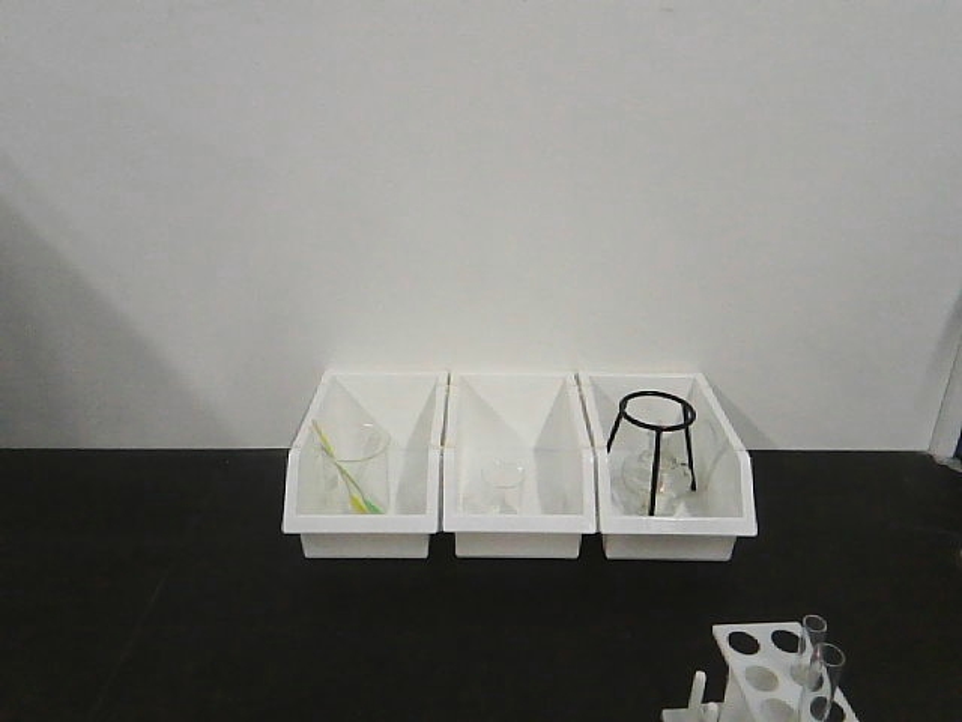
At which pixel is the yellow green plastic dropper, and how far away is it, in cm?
(359, 498), 84.0 cm
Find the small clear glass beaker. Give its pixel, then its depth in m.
(501, 480), 0.885 m
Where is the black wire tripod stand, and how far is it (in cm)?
(656, 411), 92.0 cm
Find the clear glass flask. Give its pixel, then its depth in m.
(635, 455), 0.947 m
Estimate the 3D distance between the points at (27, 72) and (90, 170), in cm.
11.0
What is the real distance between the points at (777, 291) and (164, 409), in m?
0.778
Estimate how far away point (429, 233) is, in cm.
85.3
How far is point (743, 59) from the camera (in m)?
0.773
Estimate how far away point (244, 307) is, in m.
0.887
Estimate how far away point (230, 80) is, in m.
0.789
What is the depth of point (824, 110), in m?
0.796
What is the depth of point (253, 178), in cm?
82.7
